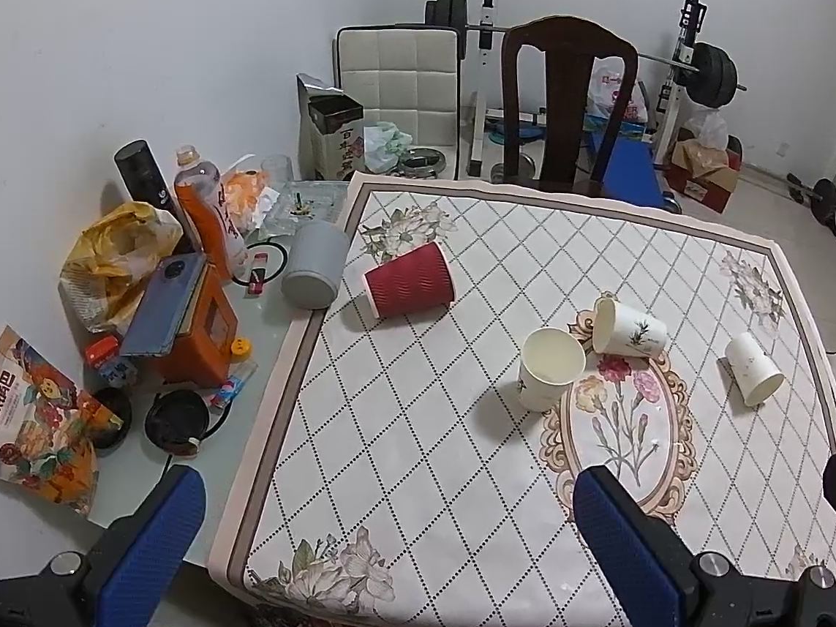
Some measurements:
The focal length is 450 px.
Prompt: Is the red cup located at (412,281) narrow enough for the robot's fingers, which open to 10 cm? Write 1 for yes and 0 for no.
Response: 1

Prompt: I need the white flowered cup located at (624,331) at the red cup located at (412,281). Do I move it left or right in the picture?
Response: left

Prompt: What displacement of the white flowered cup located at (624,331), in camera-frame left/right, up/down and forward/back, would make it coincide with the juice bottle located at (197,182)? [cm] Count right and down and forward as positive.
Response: (-56.4, -20.6, 3.9)

